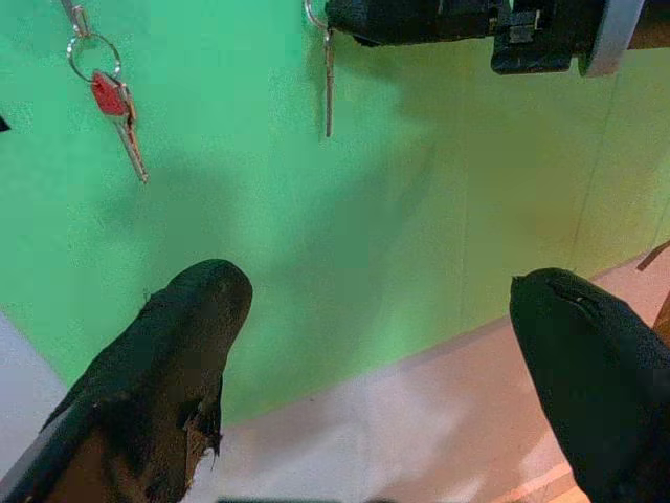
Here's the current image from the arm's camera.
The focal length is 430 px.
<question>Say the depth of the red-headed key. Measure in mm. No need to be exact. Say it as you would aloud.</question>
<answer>One hundred eighty-six millimetres.</answer>
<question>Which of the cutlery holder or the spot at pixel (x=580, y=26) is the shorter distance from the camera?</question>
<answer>Cutlery holder not visible.</answer>
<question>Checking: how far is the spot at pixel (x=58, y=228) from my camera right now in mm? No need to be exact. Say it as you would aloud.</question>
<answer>Two hundred twelve millimetres.</answer>
